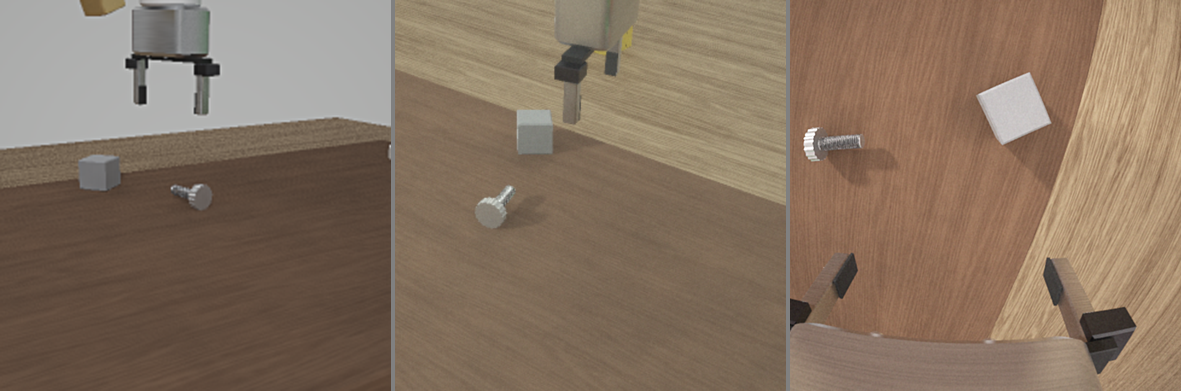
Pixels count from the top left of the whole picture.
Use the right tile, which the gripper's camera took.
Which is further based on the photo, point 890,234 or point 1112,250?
point 1112,250

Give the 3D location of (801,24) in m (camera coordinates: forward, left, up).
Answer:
(0.154, 0.159, 0.155)

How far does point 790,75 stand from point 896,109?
0.369ft

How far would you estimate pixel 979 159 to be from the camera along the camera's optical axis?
21.5 cm

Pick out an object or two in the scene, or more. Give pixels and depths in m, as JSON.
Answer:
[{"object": "block", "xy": [1014, 109], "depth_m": 0.166}, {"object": "bolt", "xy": [823, 144], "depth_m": 0.179}]

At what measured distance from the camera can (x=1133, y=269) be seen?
127.6 centimetres

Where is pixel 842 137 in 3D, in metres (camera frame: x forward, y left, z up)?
(0.181, 0.113, 0.047)

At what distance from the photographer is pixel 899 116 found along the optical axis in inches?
7.74

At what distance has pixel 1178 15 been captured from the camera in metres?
0.805

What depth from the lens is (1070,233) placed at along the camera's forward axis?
3.763 feet

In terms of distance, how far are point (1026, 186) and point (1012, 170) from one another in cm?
2.0

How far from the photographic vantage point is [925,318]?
27.6 centimetres

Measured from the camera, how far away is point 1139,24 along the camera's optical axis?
0.828 metres

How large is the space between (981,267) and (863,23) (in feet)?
0.820

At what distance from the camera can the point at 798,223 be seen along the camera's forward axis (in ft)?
0.728

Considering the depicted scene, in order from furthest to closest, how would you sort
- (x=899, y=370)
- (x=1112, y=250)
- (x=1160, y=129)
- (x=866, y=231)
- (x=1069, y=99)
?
(x=1112, y=250)
(x=1160, y=129)
(x=866, y=231)
(x=1069, y=99)
(x=899, y=370)

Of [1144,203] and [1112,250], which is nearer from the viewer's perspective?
[1144,203]

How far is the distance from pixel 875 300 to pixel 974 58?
0.876ft
